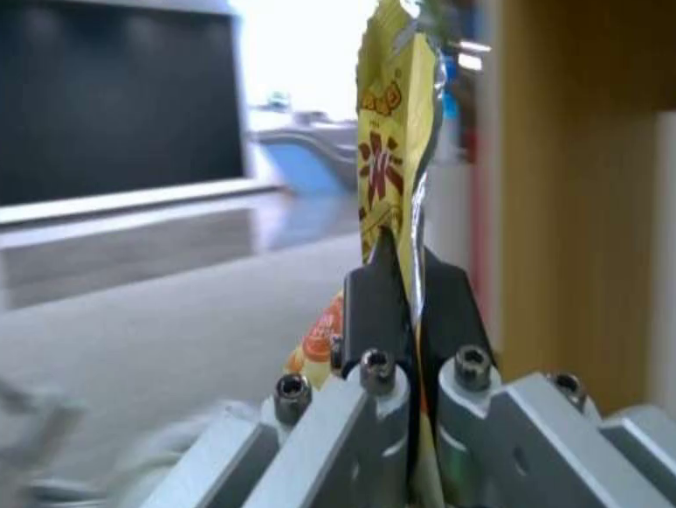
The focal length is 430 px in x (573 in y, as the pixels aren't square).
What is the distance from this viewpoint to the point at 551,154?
0.44m

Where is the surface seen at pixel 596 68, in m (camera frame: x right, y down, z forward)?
(0.296, -0.159, 0.469)

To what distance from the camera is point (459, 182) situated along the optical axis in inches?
59.87

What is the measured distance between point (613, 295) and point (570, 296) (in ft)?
0.34

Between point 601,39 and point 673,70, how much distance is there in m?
0.18

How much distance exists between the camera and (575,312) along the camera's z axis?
0.49m

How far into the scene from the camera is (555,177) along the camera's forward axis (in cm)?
44.6

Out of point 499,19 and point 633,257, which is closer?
point 499,19

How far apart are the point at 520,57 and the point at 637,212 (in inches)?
11.08

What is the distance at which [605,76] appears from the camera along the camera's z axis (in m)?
0.48

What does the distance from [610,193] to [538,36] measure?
0.20 m

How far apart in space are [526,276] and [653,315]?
31.3 cm

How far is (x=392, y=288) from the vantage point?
0.12m

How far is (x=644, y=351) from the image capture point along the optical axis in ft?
1.95

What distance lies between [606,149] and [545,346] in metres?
0.20

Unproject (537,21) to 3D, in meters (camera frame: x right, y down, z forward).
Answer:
(0.199, -0.173, 0.412)

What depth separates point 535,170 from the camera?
428mm

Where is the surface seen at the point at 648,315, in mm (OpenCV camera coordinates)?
(452, 67, 589)

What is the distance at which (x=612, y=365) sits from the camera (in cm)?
54.7
